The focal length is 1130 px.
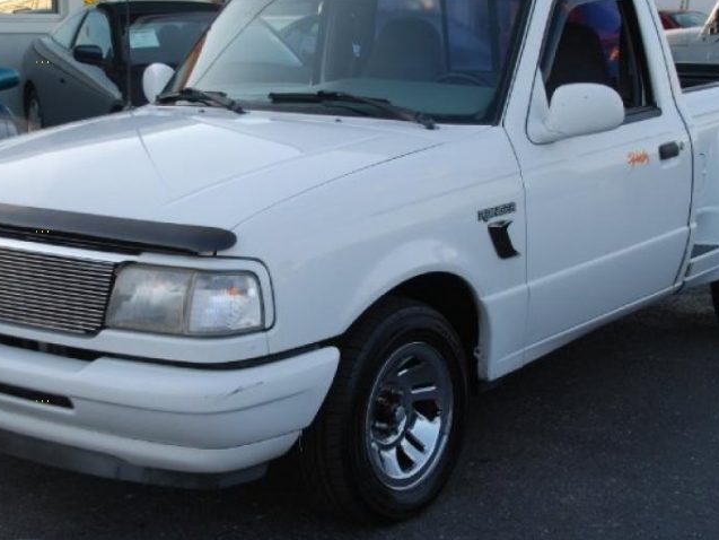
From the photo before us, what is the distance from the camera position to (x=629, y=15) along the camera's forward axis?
491 cm

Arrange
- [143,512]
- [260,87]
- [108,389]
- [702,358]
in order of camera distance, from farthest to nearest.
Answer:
[702,358]
[260,87]
[143,512]
[108,389]

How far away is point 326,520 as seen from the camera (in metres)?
3.80

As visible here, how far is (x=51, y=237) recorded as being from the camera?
10.6 ft

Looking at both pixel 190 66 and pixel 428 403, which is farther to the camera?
pixel 190 66

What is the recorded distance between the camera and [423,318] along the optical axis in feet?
12.0

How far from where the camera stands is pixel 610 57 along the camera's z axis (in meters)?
4.79

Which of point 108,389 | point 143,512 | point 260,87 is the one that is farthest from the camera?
point 260,87

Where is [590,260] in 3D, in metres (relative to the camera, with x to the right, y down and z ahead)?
(0.90, -0.04, 4.39)

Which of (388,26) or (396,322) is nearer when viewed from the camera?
(396,322)

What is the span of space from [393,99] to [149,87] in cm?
140

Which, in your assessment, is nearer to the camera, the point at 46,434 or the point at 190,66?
the point at 46,434

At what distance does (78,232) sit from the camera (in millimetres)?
3161

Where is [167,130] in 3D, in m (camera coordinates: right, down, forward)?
(-0.70, -0.51, 4.12)

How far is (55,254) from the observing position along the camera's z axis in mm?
3209

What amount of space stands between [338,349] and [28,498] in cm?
136

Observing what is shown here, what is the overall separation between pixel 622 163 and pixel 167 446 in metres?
2.30

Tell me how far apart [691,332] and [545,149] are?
2.41m

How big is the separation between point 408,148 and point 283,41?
1.18 meters

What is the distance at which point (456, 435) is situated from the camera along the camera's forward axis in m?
3.94

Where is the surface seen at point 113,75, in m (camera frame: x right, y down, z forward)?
(-2.09, -1.65, 9.51)

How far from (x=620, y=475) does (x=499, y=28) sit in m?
1.74

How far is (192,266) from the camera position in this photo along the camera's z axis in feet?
10.1
